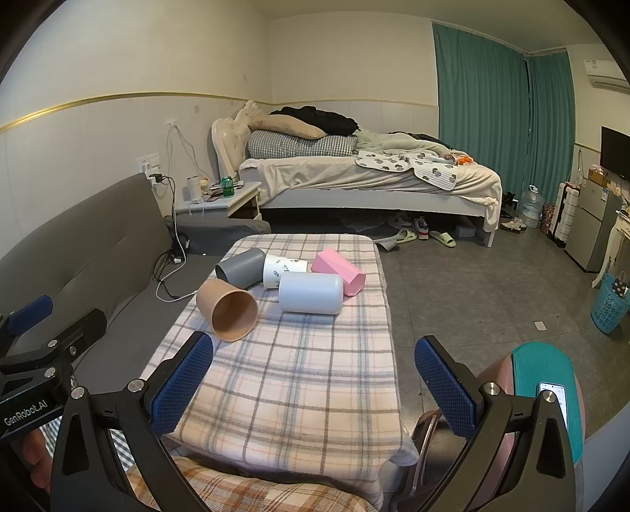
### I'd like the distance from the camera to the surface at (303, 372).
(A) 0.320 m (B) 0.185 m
A

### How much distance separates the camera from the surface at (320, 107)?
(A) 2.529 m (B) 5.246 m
A

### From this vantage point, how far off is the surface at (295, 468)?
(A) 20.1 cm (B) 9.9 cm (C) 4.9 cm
A

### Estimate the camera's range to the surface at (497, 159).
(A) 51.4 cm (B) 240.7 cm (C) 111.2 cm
B

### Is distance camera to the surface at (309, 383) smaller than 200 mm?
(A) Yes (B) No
B

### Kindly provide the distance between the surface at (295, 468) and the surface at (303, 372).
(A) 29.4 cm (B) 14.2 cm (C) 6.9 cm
B

